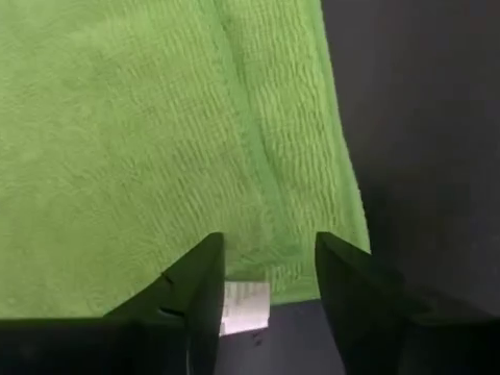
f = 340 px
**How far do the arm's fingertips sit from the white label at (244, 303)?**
Looks like 2.6 centimeters.

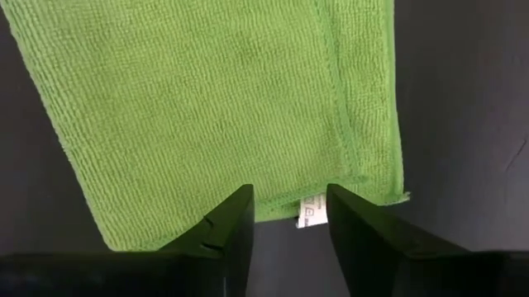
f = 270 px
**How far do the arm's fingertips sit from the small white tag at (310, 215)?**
Looks like 4.3 centimeters.

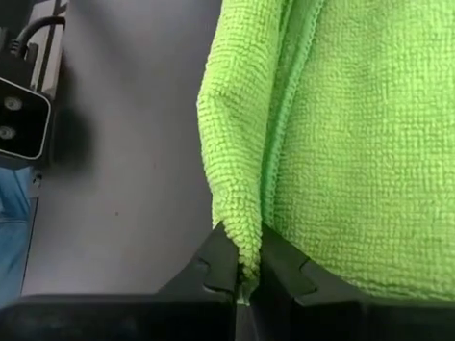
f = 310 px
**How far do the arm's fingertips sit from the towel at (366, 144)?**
Looks like 4.9 centimeters.

